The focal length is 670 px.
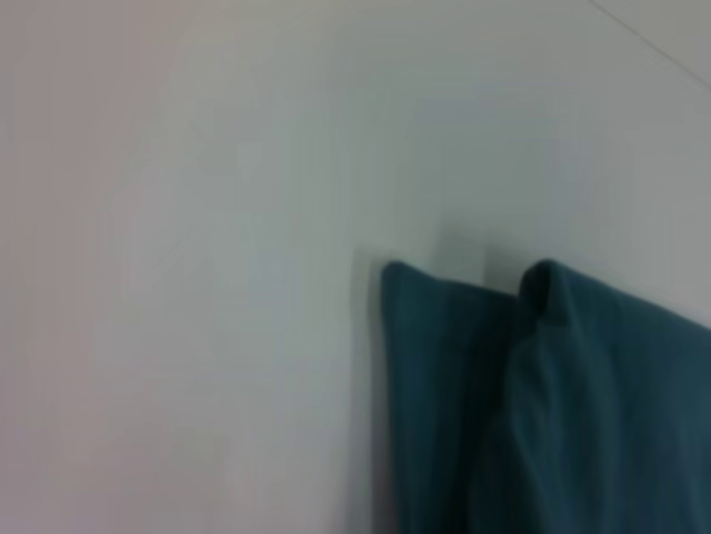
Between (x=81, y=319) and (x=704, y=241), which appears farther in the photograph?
(x=704, y=241)

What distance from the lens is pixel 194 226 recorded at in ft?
0.641

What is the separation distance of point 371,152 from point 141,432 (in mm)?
122

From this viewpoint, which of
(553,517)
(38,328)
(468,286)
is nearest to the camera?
(38,328)

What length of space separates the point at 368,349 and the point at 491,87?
0.438ft

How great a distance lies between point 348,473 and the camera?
0.655 ft

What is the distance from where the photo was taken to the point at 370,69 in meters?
0.249

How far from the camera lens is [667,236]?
1.053ft

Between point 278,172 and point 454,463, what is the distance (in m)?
0.107

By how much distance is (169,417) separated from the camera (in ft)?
0.580

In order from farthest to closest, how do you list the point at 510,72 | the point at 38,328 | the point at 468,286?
1. the point at 510,72
2. the point at 468,286
3. the point at 38,328

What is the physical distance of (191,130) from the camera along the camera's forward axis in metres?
0.203

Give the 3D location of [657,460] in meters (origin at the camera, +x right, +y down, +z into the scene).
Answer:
(0.105, 0.064, 0.233)

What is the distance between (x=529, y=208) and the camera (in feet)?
0.902

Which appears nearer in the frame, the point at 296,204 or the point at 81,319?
the point at 81,319

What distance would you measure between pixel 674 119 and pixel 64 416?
324mm

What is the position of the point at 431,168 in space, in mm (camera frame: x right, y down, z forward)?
(31, -38, 252)

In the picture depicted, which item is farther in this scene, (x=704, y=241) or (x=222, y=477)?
(x=704, y=241)

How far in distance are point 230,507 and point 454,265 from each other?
0.115 m

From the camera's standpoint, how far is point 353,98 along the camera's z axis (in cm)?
24.1

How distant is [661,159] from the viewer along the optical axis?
33.7 cm

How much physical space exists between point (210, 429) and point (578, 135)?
0.214m

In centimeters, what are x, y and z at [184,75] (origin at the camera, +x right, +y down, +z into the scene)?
(-5.0, -6.0, 20.7)
